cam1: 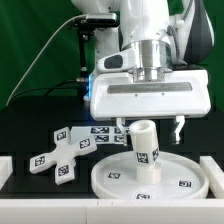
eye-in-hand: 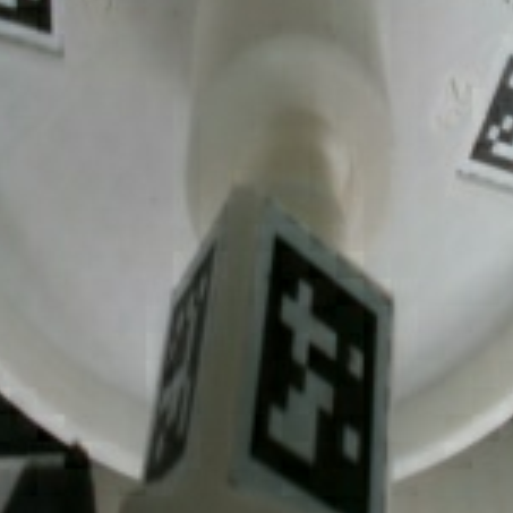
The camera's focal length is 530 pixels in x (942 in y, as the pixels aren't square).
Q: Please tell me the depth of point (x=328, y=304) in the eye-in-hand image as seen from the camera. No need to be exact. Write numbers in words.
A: Eight centimetres.
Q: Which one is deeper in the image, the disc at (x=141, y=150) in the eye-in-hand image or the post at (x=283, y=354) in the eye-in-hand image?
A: The disc.
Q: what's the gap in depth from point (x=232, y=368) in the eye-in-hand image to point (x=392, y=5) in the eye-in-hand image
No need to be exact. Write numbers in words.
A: Five centimetres.
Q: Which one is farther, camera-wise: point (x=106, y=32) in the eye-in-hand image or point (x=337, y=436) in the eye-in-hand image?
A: Point (x=106, y=32) in the eye-in-hand image.
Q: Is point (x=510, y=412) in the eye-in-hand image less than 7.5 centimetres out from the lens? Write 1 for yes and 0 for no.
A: 0
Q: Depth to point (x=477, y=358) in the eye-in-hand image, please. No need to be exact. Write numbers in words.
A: Seventeen centimetres.
